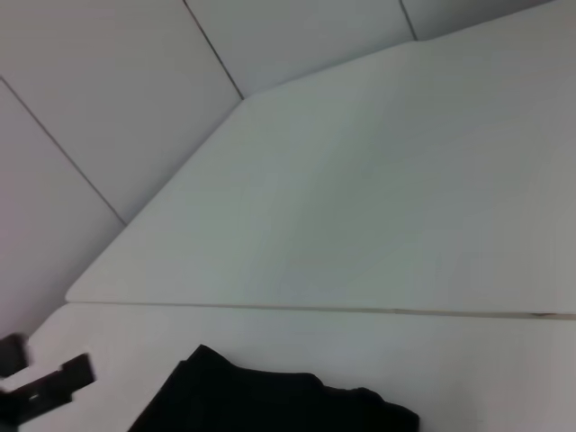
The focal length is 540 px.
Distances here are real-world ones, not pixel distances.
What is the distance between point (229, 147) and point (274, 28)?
24.2 cm

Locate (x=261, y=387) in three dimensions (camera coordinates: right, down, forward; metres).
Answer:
(-0.027, 0.144, 0.465)

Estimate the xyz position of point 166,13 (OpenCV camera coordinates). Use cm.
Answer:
(-24.3, -39.3, 106.0)

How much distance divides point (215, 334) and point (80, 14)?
2.144 feet

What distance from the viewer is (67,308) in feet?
2.700

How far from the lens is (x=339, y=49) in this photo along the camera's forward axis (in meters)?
1.005

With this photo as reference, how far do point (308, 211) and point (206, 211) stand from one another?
0.225 metres

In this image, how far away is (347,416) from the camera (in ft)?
1.294

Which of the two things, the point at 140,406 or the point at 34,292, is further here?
the point at 34,292

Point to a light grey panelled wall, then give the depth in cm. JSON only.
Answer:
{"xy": [108, 100], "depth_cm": 97.5}

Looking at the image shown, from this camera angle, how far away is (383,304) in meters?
0.474

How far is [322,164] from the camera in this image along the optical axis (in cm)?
75.0

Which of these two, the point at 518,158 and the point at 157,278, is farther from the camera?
the point at 157,278

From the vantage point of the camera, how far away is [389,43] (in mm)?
956

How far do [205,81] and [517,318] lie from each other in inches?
35.04

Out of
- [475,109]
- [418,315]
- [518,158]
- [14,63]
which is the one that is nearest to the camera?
[418,315]

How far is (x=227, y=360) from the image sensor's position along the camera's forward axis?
519 mm

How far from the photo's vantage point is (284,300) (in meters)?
0.554
